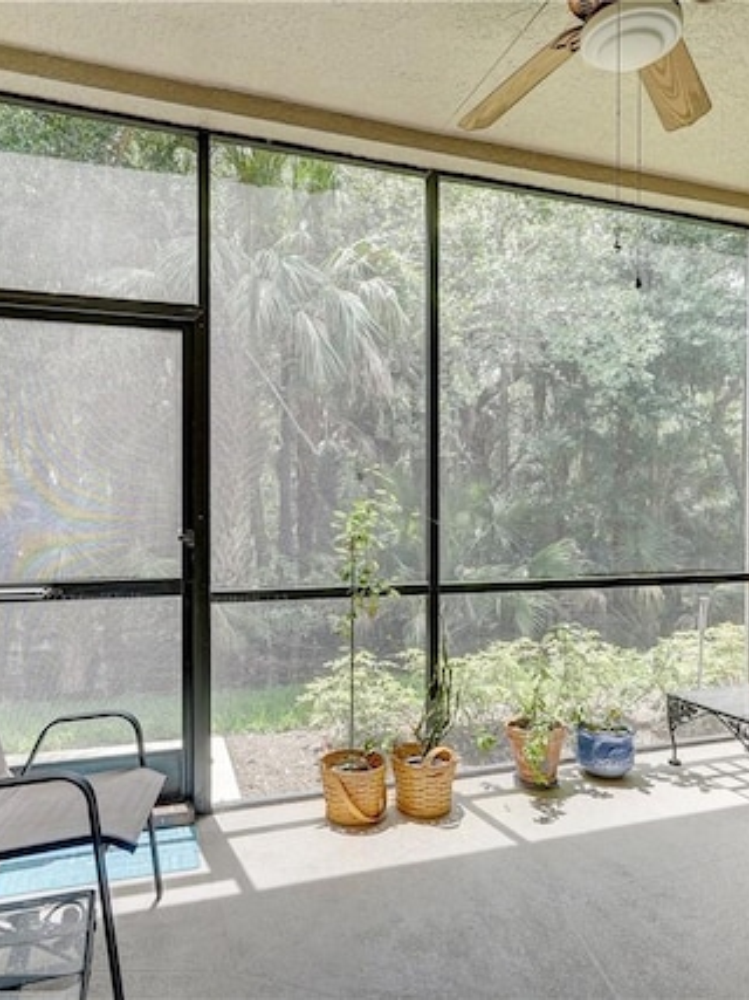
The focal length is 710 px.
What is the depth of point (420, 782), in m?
3.008
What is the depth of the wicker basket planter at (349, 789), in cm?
293.2
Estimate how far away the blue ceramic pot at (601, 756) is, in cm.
339.5
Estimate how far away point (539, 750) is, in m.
3.273
